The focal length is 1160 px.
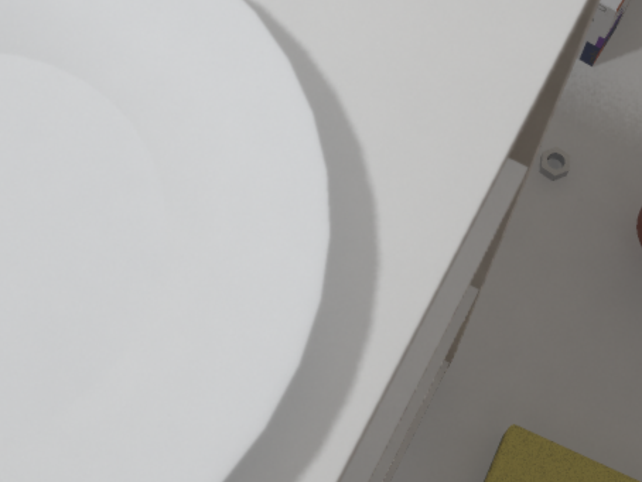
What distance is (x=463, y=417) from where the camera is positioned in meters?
0.74

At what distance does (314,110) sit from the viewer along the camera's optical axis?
0.900 ft

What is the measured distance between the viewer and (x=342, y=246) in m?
0.26

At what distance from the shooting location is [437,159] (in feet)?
0.89

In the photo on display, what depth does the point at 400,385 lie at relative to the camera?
413mm

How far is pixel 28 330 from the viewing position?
9.95 inches

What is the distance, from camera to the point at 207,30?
0.27 m

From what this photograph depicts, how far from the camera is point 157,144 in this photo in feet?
0.87

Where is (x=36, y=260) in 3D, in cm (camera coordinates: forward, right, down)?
(25.8, -6.2, 0.4)

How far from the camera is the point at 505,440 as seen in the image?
0.70 metres
